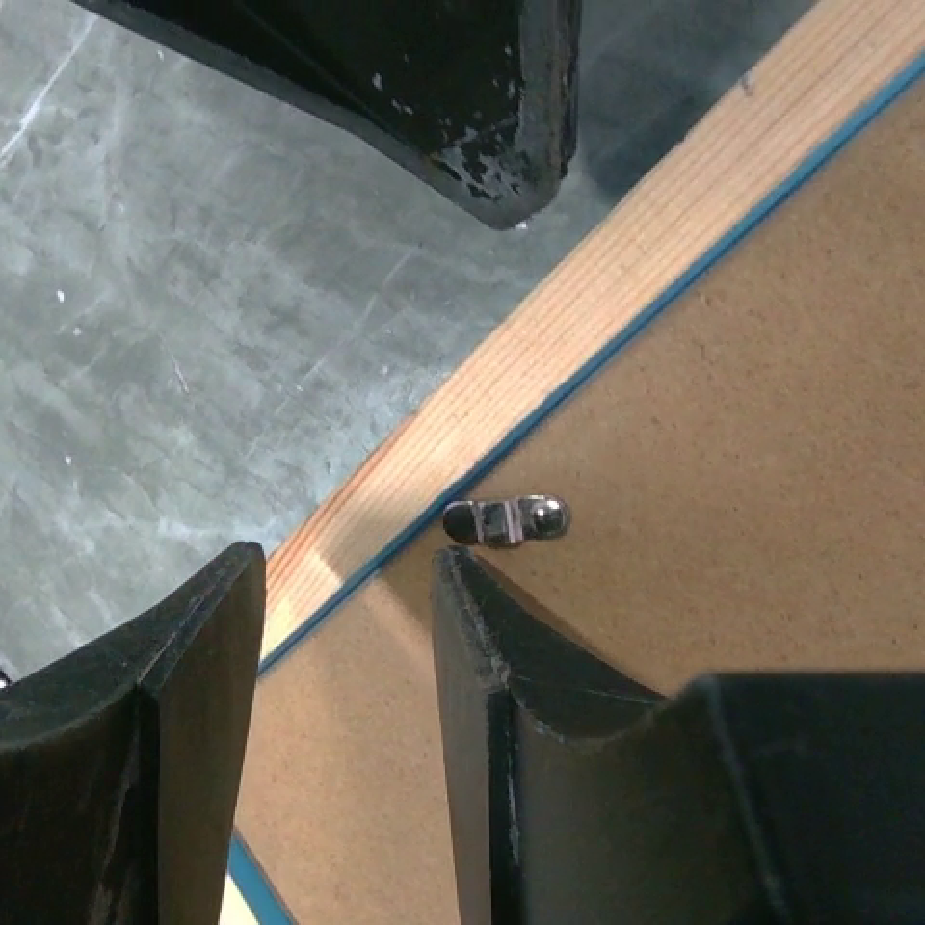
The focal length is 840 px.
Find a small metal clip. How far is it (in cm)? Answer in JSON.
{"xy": [494, 525], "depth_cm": 14.7}
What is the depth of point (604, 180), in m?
0.143
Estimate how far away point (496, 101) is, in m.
0.108
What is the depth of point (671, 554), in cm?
13.3
